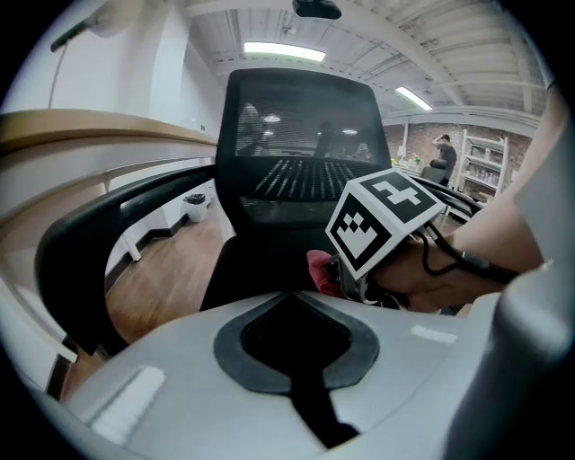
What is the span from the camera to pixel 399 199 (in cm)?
8.6

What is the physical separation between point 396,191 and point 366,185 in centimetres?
2.6

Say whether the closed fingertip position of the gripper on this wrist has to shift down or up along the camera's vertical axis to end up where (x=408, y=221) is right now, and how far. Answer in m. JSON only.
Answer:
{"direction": "up", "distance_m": 0.056}

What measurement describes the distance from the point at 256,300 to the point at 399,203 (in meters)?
0.13

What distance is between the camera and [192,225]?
4.385 feet

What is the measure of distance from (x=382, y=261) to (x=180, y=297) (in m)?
0.95

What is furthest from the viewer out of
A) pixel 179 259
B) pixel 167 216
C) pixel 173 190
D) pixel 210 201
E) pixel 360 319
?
pixel 210 201

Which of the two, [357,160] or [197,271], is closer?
[357,160]

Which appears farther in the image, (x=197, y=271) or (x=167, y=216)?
(x=167, y=216)

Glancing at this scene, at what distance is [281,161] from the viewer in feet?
1.05

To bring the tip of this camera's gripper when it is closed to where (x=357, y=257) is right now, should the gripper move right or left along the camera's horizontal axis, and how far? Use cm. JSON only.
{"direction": "right", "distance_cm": 5.1}

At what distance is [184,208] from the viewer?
133.2cm

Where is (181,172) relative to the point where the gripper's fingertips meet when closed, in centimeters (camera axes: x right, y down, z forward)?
(-15.9, -13.0, 4.6)

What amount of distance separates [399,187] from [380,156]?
342mm

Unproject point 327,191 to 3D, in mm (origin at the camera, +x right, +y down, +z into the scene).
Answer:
(109, -95, 366)

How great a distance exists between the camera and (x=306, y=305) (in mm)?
87

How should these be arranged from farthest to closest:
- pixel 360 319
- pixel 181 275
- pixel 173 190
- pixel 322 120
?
pixel 181 275 → pixel 322 120 → pixel 173 190 → pixel 360 319

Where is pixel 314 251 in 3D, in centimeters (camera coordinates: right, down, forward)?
(5.6, 5.4, 28.1)

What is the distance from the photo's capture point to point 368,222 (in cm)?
9.4

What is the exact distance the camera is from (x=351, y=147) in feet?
1.09

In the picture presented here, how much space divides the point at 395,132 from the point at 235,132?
569.7cm

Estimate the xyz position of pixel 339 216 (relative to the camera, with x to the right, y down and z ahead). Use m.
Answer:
(0.048, -0.008, 0.125)

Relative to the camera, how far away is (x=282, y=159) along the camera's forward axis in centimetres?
32.0

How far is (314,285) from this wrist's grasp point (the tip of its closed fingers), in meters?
0.17

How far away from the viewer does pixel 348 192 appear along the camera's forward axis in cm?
11.0

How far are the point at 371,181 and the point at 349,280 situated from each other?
98 mm
